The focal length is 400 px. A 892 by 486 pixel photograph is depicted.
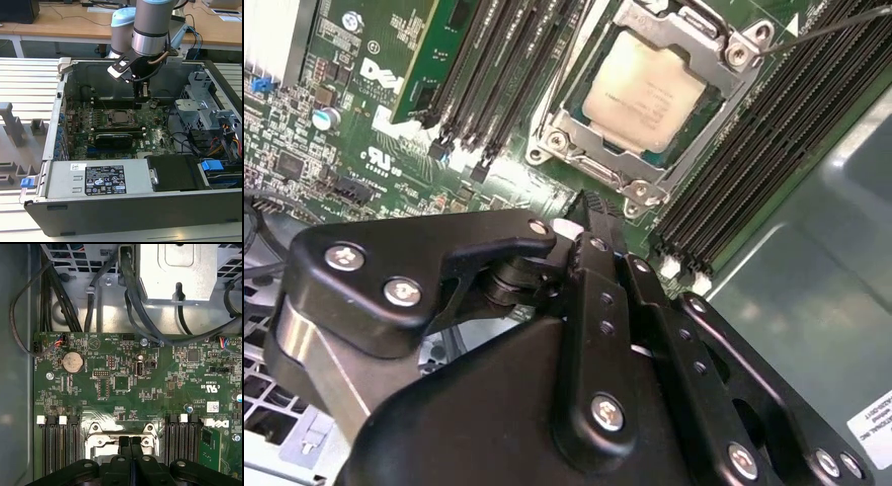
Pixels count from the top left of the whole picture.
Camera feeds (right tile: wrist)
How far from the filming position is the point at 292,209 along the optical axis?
0.680 feet

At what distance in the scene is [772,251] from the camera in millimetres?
196

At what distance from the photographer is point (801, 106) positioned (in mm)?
178

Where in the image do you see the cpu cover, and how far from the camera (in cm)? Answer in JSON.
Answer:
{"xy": [565, 130], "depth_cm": 17.9}

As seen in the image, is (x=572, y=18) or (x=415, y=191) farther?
(x=415, y=191)

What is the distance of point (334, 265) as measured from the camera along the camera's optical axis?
0.066 m

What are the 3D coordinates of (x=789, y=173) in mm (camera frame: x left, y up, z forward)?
(-108, 33, 193)

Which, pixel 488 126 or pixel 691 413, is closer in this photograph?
pixel 691 413

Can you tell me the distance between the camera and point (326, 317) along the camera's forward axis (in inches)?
2.56

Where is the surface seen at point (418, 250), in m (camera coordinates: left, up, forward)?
(0.029, -0.002, 0.080)

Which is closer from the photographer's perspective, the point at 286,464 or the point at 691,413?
the point at 691,413

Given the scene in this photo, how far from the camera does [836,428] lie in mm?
131

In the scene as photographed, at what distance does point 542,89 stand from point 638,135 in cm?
4.7

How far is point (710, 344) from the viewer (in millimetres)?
109

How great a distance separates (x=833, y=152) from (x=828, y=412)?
119 millimetres

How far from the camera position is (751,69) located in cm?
17.0

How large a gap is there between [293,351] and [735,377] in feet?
0.322
